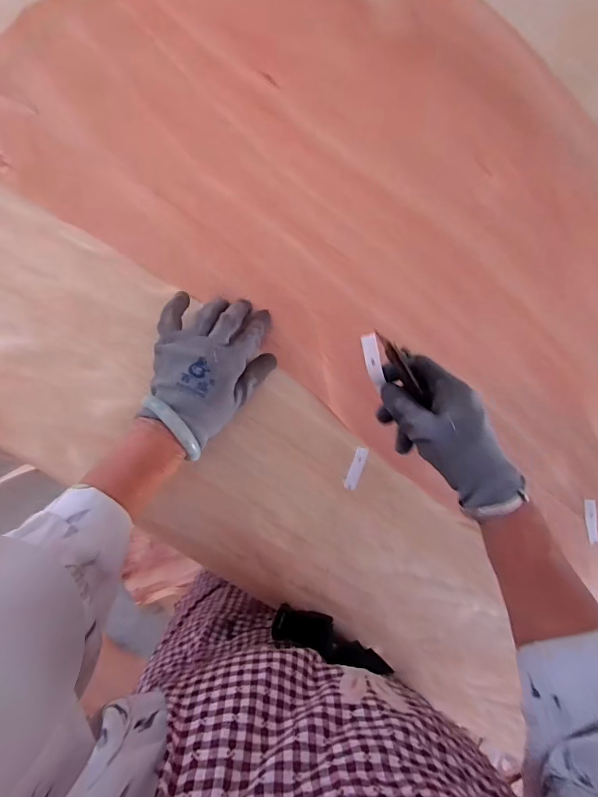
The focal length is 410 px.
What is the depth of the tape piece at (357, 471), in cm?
45.2
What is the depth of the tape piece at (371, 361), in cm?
36.6
